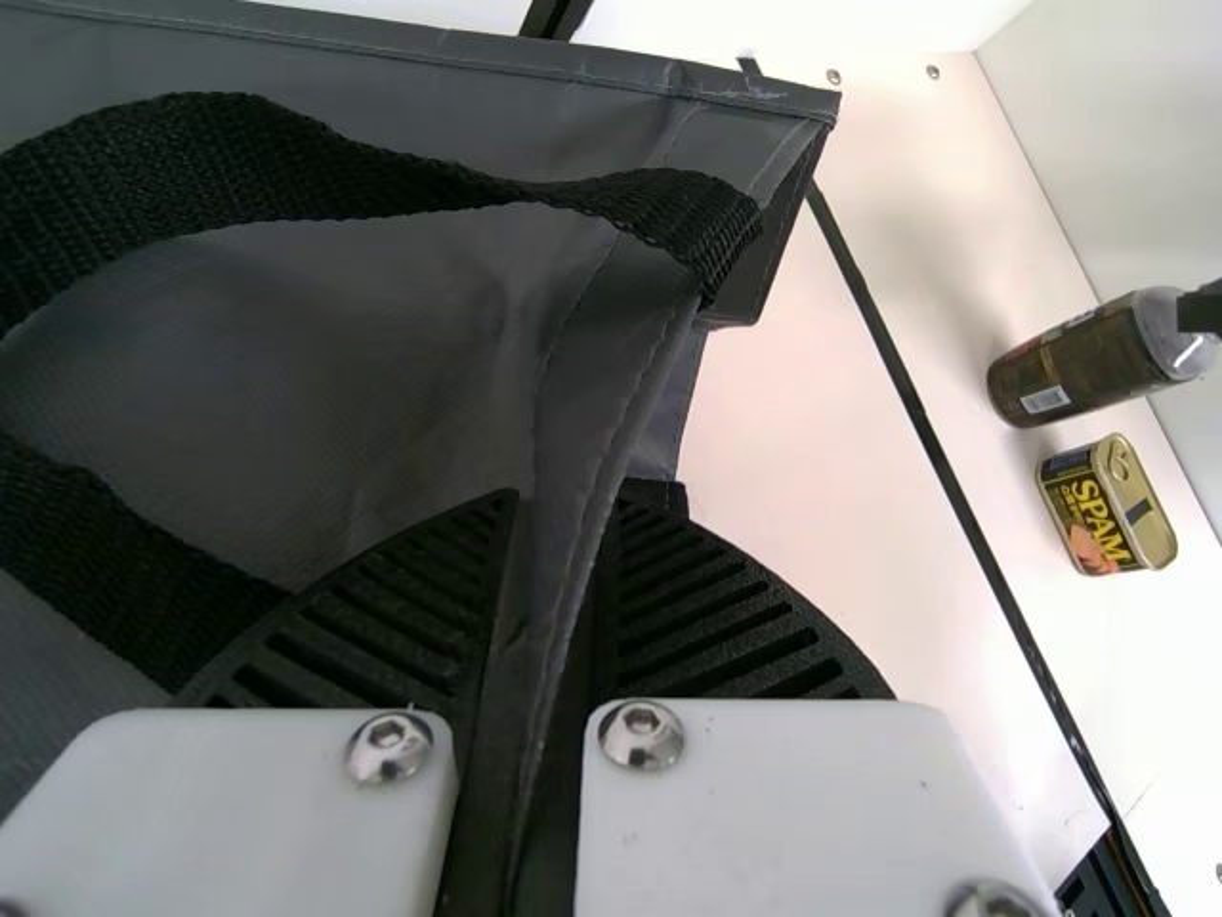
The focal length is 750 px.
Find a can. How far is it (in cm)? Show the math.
Location: (1104, 507)
Opposite edges: (1078, 449), (1133, 569)
Size in pixels = √((1133 − 1078)² + (569 − 449)²) = 132 px
Real size ≈ 9.3 cm
Depth = focal length × real size / size in pixels = 750 × 9.3 / 132 = 52.8 cm
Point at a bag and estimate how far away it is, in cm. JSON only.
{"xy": [298, 335], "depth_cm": 21.4}
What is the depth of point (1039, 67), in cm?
67.7
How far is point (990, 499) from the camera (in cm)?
54.3
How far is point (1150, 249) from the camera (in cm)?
64.3
